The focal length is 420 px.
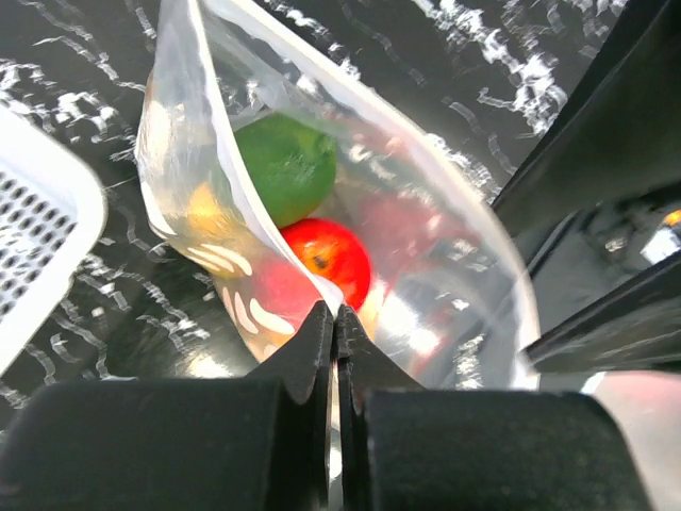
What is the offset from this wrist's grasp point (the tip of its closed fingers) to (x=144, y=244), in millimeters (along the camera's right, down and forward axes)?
(-166, -32, 201)

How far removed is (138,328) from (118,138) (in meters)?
0.161

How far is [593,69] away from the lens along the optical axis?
120mm

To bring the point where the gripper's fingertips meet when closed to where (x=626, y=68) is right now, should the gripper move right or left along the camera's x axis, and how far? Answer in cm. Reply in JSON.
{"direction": "right", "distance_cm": 7.9}

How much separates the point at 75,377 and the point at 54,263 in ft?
0.470

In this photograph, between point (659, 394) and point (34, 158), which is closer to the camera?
point (34, 158)

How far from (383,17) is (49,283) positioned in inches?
14.09

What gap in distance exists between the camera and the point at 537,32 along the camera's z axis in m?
0.426

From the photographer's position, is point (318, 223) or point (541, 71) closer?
point (318, 223)

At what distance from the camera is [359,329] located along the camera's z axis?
11.2 cm

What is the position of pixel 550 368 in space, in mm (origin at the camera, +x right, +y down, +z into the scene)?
(60, 31, 118)

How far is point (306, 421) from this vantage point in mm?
54

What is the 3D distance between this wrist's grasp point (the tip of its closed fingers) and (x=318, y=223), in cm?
4.5

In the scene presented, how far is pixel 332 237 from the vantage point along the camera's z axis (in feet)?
0.577

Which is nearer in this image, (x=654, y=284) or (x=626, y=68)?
(x=654, y=284)

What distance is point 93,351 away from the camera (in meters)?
0.342

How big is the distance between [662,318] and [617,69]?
68 millimetres

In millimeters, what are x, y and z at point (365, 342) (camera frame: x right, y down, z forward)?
(6, 20, 102)

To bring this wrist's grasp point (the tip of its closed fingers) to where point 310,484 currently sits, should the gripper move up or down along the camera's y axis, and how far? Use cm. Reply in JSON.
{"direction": "down", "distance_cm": 1.7}

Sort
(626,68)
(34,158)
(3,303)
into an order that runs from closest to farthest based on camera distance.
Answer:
(626,68) → (34,158) → (3,303)

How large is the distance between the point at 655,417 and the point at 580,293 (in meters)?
0.170

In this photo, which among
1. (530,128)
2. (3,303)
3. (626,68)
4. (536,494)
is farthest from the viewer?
(530,128)

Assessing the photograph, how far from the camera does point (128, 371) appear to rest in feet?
1.139

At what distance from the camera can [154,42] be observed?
1.161ft

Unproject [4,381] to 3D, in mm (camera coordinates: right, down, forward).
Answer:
(-270, 98, 329)

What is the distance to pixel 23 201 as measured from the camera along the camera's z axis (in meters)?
0.327
